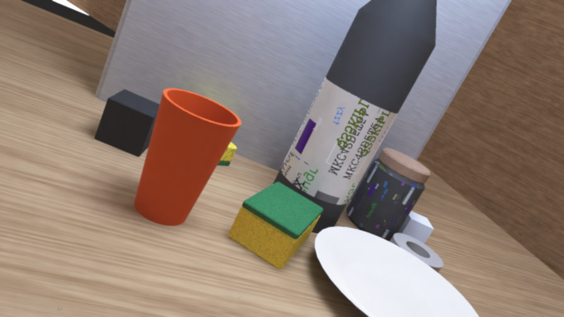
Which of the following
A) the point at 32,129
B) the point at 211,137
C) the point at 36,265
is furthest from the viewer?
the point at 32,129

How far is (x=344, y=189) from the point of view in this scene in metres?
0.475

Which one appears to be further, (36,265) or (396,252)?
(396,252)

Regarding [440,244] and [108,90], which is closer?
[108,90]

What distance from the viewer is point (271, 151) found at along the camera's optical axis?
611 millimetres

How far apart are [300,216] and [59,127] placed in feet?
0.853

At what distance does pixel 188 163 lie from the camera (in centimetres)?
34.4

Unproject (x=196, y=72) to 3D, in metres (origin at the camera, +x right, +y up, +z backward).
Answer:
(-0.110, 0.110, -0.563)

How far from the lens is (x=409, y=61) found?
0.429m

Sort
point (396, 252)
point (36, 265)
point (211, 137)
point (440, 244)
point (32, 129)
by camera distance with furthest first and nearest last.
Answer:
point (440, 244)
point (396, 252)
point (32, 129)
point (211, 137)
point (36, 265)

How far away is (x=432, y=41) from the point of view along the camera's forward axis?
433 mm

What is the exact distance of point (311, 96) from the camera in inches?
23.14

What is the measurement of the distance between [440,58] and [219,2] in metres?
0.299

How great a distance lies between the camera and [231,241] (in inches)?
15.51

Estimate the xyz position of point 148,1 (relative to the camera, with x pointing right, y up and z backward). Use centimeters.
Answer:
(-16.0, 18.9, -52.8)

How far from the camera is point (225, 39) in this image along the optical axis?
0.551m

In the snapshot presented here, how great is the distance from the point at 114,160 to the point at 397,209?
0.329 metres

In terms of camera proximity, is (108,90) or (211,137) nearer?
(211,137)

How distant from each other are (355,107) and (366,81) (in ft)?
0.090

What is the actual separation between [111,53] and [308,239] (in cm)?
33.5

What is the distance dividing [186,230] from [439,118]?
1.333ft

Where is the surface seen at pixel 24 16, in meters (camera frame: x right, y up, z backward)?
(-0.451, 0.249, -0.767)

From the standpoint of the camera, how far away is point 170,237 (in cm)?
35.7
